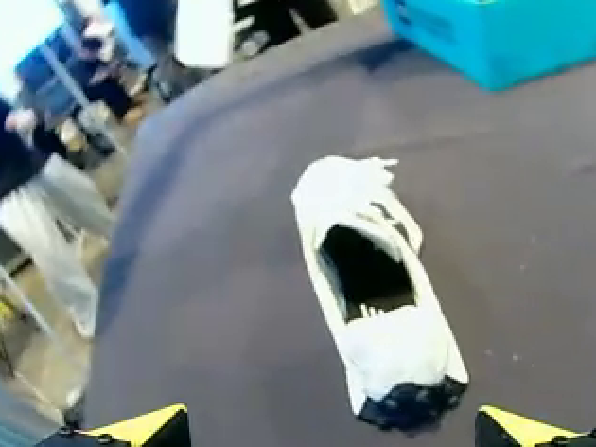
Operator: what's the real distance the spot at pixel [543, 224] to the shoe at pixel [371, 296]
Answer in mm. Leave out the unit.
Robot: 189
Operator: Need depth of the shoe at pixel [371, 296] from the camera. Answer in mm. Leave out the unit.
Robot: 310
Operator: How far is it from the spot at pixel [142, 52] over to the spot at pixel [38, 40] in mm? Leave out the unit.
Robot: 1373
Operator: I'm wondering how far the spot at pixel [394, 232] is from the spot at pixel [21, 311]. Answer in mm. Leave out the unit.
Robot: 2797
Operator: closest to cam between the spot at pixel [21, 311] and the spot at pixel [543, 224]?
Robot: spot at pixel [543, 224]
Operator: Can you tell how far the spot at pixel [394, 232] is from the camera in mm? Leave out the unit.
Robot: 283
